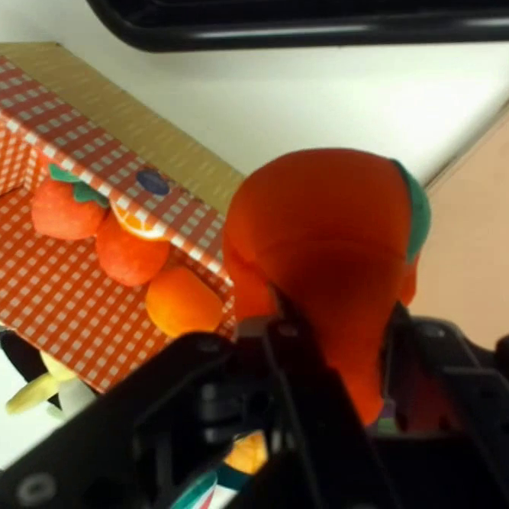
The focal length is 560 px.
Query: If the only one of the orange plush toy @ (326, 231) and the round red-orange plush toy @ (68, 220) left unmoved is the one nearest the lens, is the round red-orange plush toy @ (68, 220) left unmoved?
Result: no
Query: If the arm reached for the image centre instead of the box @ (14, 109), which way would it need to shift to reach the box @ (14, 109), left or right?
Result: left
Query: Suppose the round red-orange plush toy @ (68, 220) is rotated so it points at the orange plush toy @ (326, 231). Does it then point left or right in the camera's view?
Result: right
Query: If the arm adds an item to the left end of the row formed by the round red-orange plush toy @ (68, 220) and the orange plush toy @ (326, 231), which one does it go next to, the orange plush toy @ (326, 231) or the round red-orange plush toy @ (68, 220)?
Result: the round red-orange plush toy
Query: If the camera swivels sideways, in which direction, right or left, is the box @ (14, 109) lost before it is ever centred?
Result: right
